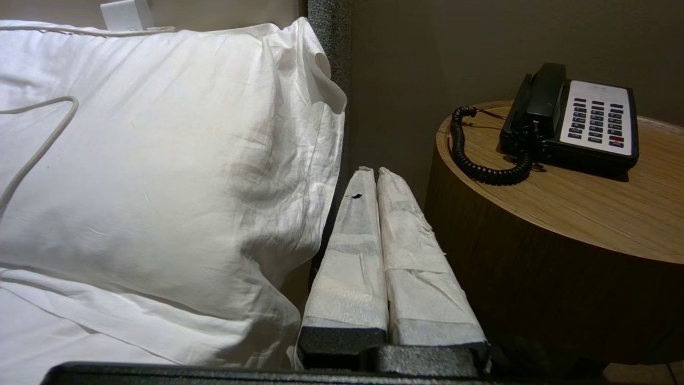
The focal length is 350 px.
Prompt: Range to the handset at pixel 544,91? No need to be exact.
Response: around 49 centimeters

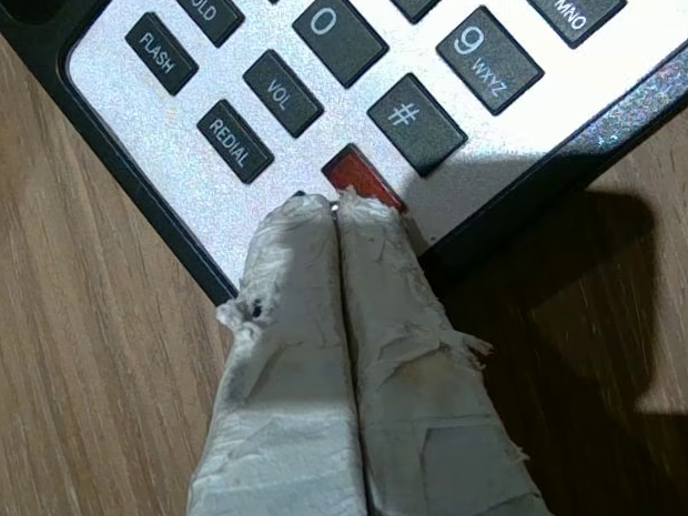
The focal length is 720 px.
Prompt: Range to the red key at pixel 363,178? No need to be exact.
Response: around 13 centimeters

